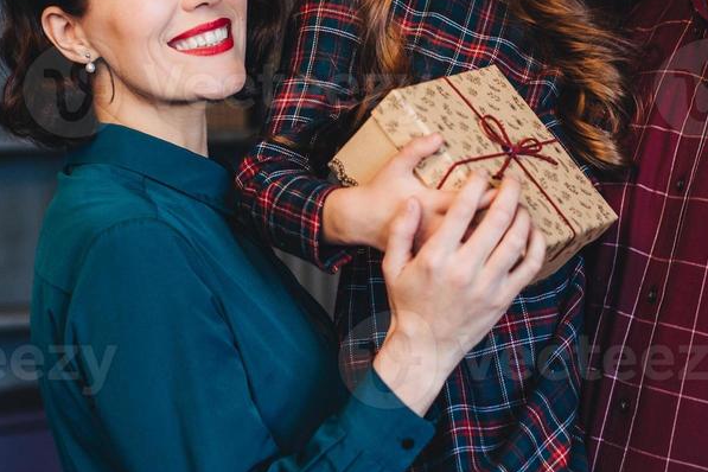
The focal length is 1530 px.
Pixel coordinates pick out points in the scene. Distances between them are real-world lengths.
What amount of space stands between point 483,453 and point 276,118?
1.44 ft

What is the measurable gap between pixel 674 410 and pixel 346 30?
0.58 metres

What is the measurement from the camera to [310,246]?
1.58 metres

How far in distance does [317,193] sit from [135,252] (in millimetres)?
210

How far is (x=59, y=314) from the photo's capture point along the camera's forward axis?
152cm

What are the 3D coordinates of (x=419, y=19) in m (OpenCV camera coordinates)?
(0.08, -0.26, 1.81)

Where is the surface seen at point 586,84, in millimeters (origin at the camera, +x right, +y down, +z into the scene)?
(265, -172, 1725)

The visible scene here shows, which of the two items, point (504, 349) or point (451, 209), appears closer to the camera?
point (451, 209)

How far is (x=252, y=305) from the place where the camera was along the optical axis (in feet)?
5.10

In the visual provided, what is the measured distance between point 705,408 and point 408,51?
1.79 feet

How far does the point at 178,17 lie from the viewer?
1.60 meters

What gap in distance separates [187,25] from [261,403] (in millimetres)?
399

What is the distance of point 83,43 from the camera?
1.66 m

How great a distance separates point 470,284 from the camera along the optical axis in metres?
1.40

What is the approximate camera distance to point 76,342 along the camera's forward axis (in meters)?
1.49

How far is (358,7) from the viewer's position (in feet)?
5.88

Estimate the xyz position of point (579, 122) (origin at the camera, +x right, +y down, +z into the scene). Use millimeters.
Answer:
(251, -126, 1692)

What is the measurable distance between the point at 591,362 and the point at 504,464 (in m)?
0.16

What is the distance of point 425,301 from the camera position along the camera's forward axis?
1412mm
